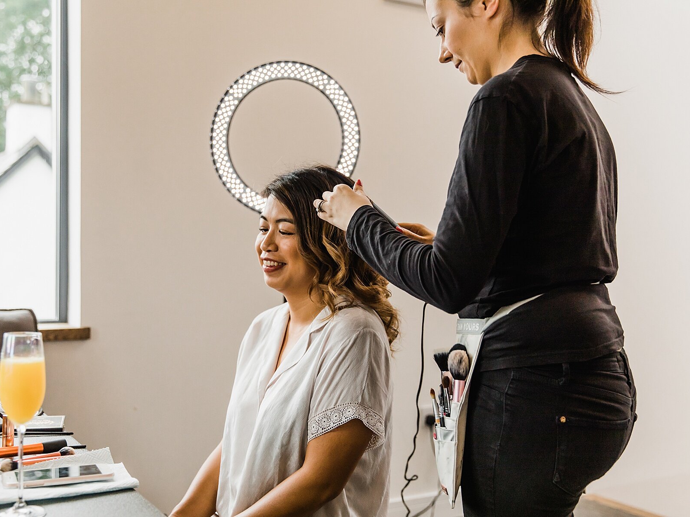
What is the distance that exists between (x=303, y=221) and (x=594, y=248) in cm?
67

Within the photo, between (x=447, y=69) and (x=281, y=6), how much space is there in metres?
0.79

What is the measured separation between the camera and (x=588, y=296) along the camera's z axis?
0.98 meters

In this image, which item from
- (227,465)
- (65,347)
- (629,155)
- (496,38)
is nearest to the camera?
(496,38)

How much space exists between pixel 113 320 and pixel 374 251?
1501 millimetres

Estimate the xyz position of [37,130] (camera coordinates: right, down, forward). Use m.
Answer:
(-1.10, -0.46, 2.38)

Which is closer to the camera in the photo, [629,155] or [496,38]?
[496,38]

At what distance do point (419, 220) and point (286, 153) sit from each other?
66cm

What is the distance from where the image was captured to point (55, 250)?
2.37 m

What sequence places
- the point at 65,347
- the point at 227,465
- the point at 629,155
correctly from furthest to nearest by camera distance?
the point at 629,155 → the point at 65,347 → the point at 227,465

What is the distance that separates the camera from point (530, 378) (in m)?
0.97

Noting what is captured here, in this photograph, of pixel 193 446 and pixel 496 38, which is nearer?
pixel 496 38

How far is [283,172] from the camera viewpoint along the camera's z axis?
2563 mm

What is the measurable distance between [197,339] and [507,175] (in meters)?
1.72

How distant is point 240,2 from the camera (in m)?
2.47

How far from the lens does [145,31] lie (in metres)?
2.32

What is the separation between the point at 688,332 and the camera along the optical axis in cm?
345

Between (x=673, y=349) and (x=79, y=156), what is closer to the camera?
(x=79, y=156)

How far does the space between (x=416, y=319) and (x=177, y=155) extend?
47.8 inches

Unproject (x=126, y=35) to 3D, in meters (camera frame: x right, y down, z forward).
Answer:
(-0.75, -0.76, 2.29)

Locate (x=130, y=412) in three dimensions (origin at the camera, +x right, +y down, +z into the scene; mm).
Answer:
(-746, 538, 2317)

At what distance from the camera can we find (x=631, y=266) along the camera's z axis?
3.29m

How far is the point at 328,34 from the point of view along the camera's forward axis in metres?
2.64
